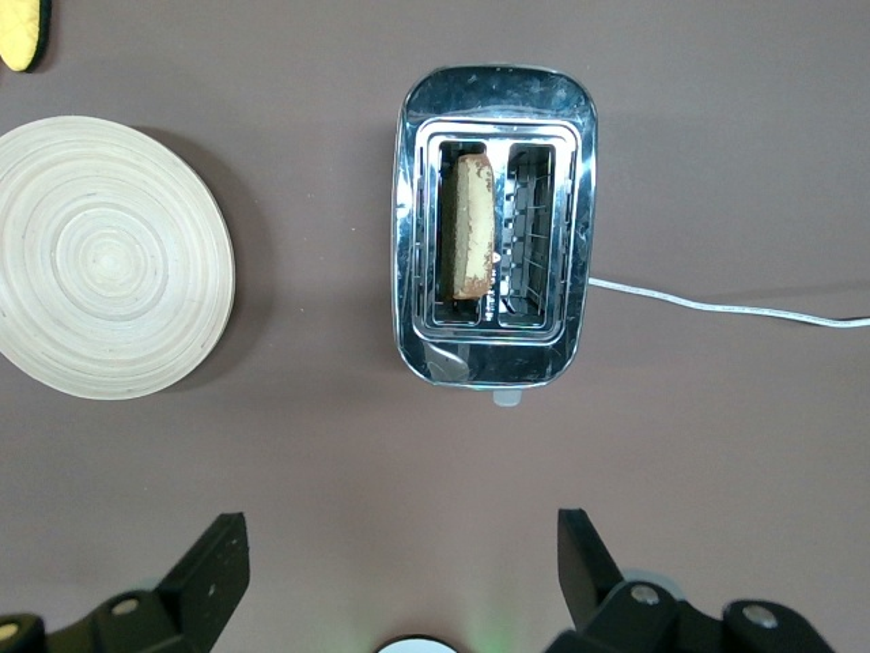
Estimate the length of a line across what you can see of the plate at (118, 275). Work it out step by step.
True span: about 29.7 cm
Opposite edges: (116, 124), (116, 399)
Span in the image = 399 - 124 = 275 px
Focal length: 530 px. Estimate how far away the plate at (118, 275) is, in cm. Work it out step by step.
Distance from the camera = focal length * true span / span in the image = 530 * 29.7 / 275 = 57.2 cm
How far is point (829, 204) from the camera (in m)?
0.564
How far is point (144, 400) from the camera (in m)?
0.632
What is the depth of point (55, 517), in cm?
66.5
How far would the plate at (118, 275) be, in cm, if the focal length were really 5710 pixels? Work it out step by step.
Distance from the camera = focal length * true span / span in the image = 5710 * 29.7 / 275 = 616.7 cm
